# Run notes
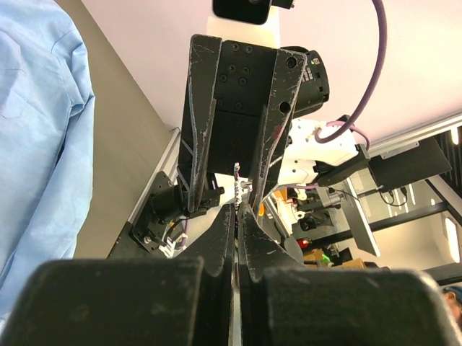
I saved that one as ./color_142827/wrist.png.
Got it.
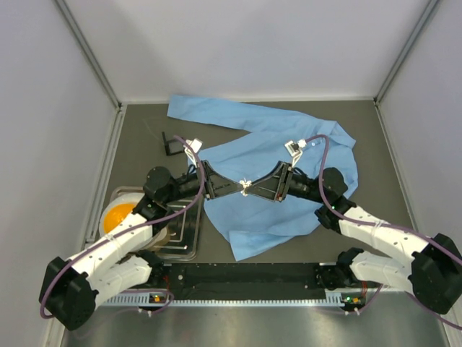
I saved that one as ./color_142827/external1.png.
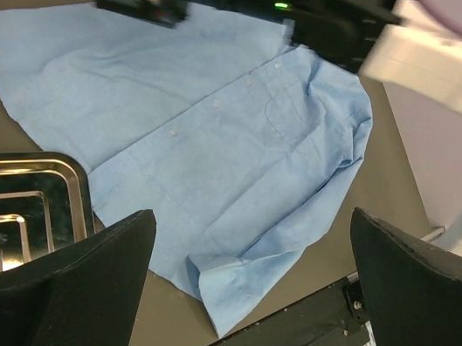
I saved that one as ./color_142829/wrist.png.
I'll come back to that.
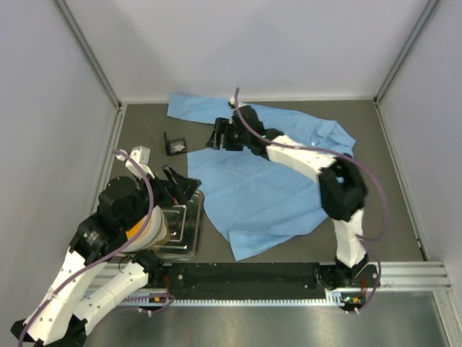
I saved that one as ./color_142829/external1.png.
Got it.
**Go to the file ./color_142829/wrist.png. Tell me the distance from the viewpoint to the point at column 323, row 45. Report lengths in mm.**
283

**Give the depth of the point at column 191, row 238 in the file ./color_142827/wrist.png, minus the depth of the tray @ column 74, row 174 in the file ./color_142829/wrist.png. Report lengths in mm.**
281

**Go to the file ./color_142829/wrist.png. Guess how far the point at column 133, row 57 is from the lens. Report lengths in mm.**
465

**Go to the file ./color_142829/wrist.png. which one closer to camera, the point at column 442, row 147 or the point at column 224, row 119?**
point at column 224, row 119

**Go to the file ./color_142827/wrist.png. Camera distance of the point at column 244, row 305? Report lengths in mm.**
54

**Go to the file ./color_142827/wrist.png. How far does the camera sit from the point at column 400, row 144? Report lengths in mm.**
803

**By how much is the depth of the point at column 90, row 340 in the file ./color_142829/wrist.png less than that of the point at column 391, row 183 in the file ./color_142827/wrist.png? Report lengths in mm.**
849

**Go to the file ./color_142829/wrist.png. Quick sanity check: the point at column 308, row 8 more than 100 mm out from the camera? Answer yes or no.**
yes

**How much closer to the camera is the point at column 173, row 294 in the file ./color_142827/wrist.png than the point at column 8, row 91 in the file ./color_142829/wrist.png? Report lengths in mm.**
342

